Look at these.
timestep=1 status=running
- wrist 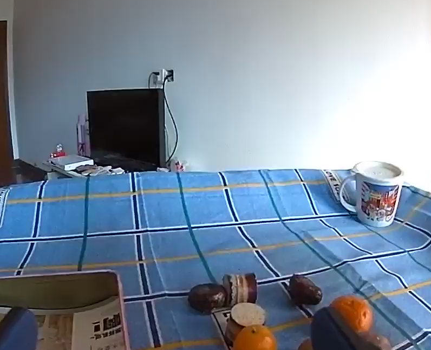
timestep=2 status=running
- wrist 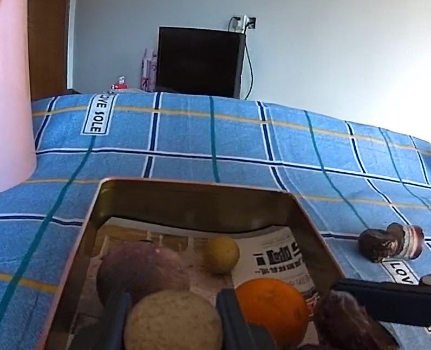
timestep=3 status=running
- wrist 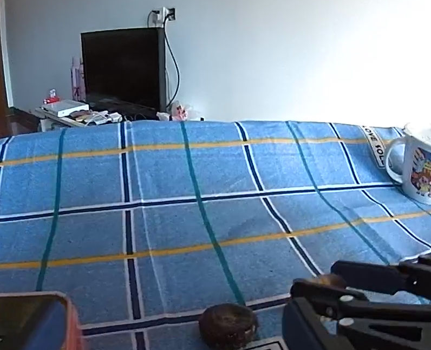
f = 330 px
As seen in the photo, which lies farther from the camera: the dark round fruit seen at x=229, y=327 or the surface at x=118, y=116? surface at x=118, y=116
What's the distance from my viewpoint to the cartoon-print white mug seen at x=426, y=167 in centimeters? 39.4
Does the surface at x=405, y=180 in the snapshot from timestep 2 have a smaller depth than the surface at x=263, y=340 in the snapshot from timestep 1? No.
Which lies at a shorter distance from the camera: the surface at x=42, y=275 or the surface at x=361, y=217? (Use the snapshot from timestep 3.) surface at x=42, y=275
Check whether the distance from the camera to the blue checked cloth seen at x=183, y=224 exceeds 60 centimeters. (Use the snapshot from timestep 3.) No.
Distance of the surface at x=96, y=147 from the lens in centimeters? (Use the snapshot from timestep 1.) 220.5
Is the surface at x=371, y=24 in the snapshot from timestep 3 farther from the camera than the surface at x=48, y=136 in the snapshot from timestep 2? Yes.
